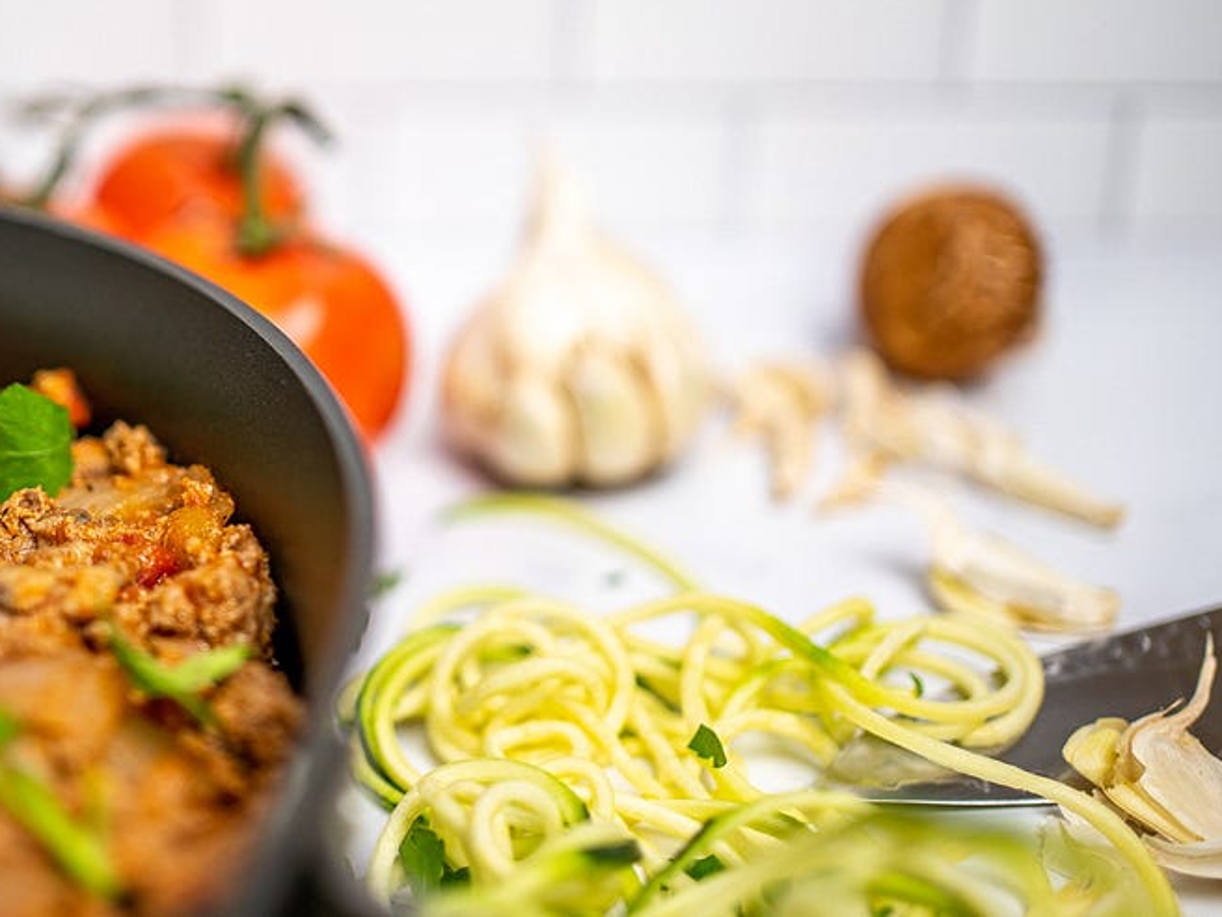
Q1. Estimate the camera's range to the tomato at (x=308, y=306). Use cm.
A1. It's about 43.6 cm away.

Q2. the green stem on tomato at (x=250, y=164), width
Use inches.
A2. Approximately 0.8 in.

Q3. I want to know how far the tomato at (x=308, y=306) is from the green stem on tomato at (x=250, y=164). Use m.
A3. Best guess: 0.037 m.

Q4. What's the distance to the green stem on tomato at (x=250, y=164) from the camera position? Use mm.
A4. Looks like 452 mm.

